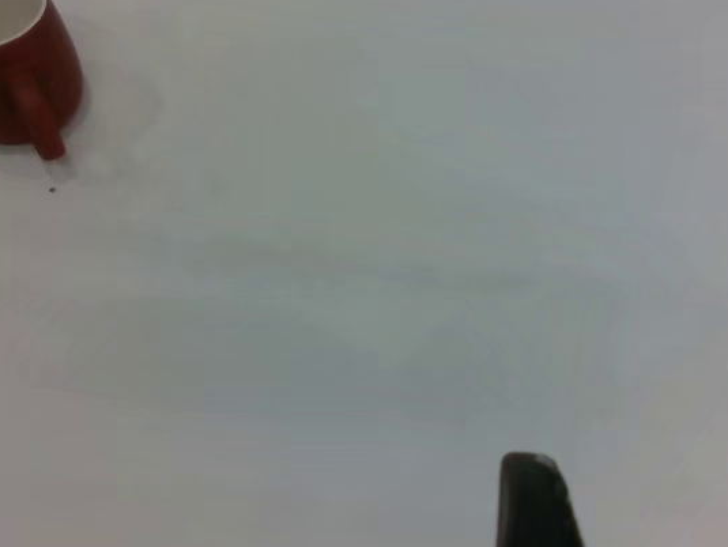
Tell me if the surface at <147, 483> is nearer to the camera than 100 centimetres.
yes
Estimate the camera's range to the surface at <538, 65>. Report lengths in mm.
638 millimetres
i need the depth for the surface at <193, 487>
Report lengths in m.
0.464 metres
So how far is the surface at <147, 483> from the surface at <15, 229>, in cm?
19.8 centimetres
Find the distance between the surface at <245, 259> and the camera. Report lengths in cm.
54.1 centimetres
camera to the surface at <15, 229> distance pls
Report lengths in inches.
21.5 inches
